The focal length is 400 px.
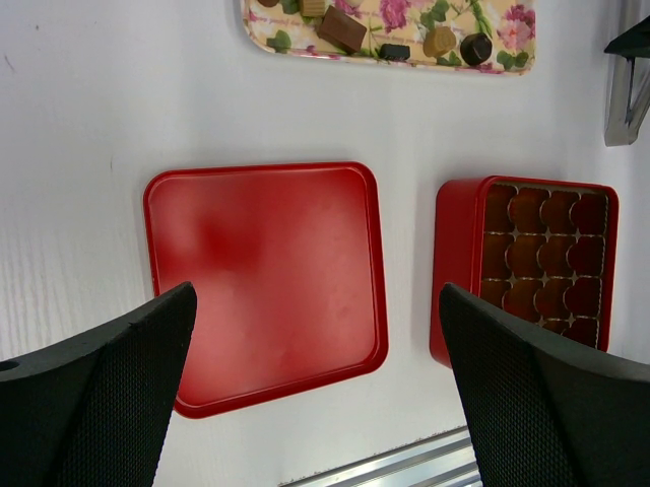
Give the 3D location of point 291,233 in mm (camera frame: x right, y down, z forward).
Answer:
(-28, -10, 324)

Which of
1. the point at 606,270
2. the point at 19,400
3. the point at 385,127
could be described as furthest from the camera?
the point at 606,270

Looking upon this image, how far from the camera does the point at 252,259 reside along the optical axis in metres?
0.313

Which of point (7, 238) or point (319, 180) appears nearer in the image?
point (7, 238)

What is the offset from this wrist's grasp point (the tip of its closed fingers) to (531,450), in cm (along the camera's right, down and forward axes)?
(4.8, 2.7, -6.3)

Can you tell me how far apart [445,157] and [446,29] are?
11.2 cm

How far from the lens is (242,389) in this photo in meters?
0.317

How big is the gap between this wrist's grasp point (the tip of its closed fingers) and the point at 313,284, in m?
0.186

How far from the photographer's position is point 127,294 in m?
0.281

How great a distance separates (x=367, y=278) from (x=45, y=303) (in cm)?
24.1

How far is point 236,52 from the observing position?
29.8 cm

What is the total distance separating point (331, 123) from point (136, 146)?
5.96 inches

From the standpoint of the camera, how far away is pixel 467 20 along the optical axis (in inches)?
14.78

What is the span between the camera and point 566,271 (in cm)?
38.8

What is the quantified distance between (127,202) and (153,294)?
6.8cm

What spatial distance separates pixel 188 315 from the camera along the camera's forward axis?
0.140m

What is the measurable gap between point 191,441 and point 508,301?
29.6 centimetres

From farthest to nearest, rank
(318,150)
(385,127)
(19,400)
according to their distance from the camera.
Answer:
(385,127) > (318,150) > (19,400)

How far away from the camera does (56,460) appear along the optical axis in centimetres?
7.2

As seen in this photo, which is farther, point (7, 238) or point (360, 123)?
point (360, 123)

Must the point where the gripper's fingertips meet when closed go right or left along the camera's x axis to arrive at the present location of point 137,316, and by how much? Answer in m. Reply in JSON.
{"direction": "left", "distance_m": 0.048}

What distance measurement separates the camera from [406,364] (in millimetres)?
381

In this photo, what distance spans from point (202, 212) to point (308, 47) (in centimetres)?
15.6

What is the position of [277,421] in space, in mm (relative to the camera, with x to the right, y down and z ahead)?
(-40, 148, 333)

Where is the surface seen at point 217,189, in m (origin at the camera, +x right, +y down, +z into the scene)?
(-0.081, -0.042, 0.298)

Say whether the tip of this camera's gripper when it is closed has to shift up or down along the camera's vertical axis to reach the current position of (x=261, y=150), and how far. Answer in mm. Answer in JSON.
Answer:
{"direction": "up", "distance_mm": 93}

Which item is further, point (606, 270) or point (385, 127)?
point (606, 270)
